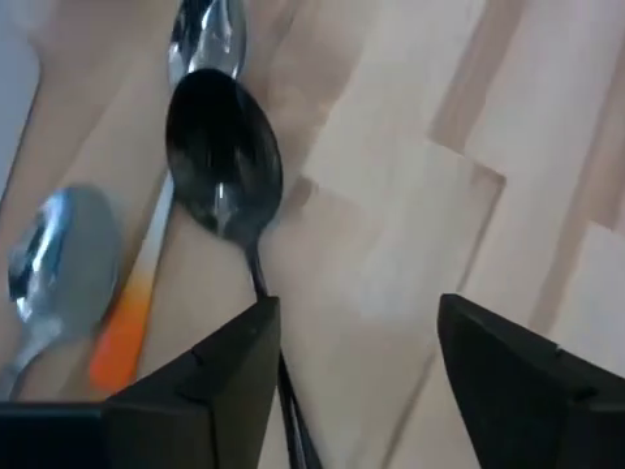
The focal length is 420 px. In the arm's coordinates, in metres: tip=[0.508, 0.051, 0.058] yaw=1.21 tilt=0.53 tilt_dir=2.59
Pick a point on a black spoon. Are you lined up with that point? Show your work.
Black spoon: pixel (223, 154)
Going straight down, the gripper lands at: (329, 312)
Error right in the picture ≈ -0.044 m
Error up in the picture ≈ 0.059 m
Picture right, in the arm's axes = (cos(yaw), sin(yaw)) = (cos(1.21), sin(1.21)) = (0.353, 0.936)
Picture up, in the arm's axes = (-sin(yaw), cos(yaw)) = (-0.936, 0.353)
Move = error right × picture right + error up × picture up = -0.044 × (0.353, 0.936) + 0.059 × (-0.936, 0.353) = (-0.071, -0.020) m
Target = tip + move = (0.508, 0.051) + (-0.071, -0.020) = (0.437, 0.031) m
Distance to move = √((-0.071)² + (-0.020)²) = 0.074 m
Lined up (within 0.02 m)? 0.074 ≥ 0.02, so no
